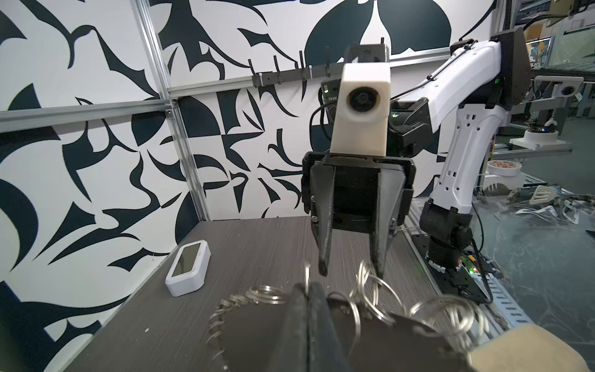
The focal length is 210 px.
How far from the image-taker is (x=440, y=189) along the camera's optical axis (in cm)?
42.9

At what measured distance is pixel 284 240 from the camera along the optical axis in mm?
640

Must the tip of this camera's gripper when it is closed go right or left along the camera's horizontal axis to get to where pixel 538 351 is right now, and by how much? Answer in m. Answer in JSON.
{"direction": "right", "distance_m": 0.315}

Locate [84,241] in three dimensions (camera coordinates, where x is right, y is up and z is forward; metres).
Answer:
(-0.491, -0.132, 0.462)

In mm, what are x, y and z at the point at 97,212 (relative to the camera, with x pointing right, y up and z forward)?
(-494, -76, 492)

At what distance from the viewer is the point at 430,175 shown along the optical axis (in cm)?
73.7

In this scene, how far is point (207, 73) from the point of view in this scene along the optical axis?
27.06 inches

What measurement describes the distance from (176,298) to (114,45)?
0.633m

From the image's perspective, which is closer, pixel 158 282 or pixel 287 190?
pixel 158 282

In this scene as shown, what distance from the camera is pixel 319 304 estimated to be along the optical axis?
3.02 inches

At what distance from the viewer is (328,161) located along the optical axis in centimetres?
18.9

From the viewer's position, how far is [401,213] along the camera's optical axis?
0.612 feet

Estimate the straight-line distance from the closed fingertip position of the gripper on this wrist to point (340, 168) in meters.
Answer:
0.110

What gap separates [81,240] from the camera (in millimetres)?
456

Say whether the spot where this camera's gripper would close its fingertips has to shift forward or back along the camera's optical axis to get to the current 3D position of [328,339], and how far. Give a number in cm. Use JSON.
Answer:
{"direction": "back", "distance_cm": 3.1}

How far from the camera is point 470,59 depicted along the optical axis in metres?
0.327

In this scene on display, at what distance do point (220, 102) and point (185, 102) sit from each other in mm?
130

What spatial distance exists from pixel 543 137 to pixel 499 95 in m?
1.011

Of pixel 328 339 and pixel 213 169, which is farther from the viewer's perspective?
pixel 213 169

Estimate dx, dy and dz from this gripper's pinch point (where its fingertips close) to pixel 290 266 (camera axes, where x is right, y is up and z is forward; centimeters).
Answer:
(-3.7, -16.6, 44.8)

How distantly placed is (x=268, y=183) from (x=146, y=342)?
1.685 feet

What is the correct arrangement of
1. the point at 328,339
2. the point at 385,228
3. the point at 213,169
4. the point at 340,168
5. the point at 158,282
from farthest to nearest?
1. the point at 213,169
2. the point at 158,282
3. the point at 340,168
4. the point at 385,228
5. the point at 328,339

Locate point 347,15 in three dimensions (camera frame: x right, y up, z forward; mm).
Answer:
(123, 440, 602)

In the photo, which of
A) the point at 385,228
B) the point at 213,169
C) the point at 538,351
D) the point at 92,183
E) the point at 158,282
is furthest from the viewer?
the point at 213,169

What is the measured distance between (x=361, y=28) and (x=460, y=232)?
567 mm

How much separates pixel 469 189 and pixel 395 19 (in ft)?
1.601

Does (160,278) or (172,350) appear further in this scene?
(160,278)
